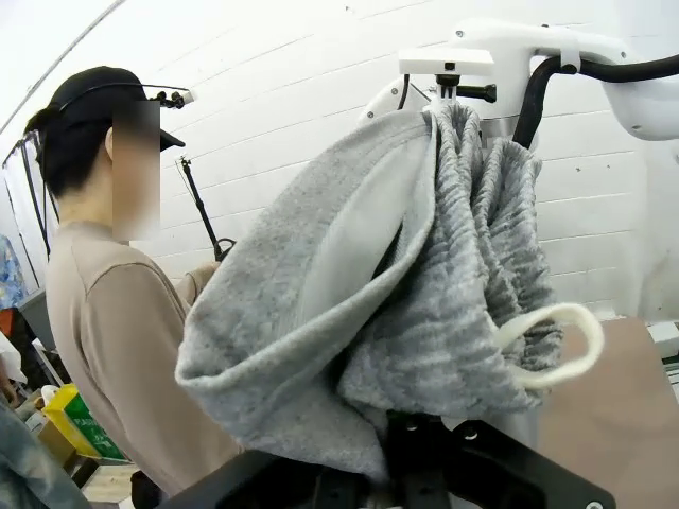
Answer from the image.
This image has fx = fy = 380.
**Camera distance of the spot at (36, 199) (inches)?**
107.1 inches

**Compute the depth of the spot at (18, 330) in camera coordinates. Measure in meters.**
2.360 meters

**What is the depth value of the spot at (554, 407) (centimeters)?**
61.2 centimeters

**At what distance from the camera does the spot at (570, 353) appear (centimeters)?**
70.6 centimeters

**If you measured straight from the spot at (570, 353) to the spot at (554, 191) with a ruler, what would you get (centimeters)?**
112.1 centimeters

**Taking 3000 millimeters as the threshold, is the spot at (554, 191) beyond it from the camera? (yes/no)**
No

